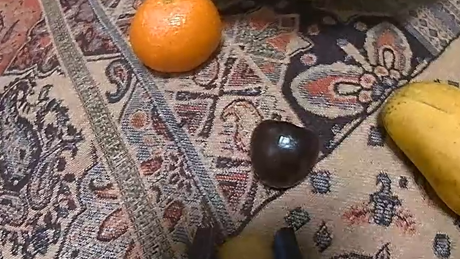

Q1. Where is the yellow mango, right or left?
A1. right

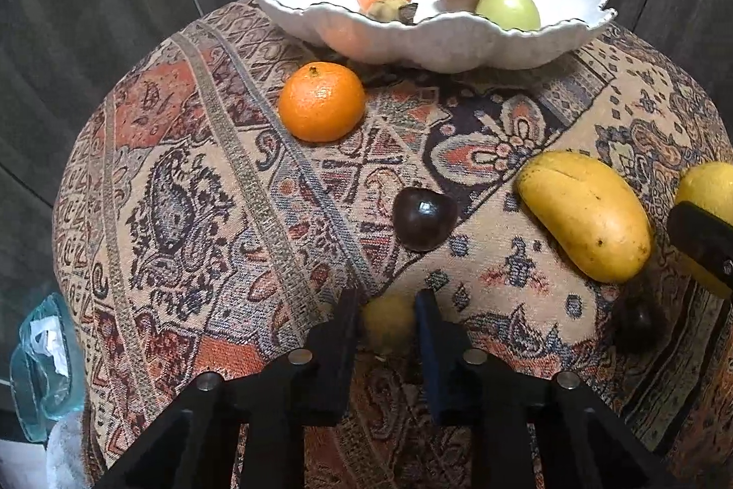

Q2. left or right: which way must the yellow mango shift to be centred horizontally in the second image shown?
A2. left

